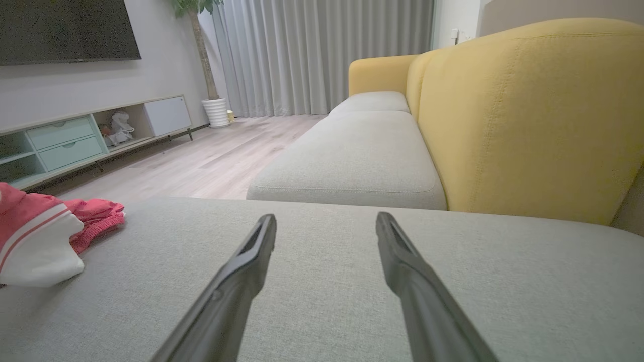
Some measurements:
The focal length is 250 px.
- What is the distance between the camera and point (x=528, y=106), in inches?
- Around 16.8 in.
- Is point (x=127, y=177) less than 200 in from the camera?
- Yes.
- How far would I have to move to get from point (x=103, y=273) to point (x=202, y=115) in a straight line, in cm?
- Around 362.4 cm.
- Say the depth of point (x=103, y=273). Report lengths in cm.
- Around 35.8 cm.
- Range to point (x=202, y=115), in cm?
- Around 344.8 cm.
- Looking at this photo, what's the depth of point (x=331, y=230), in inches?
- Around 16.0 in.
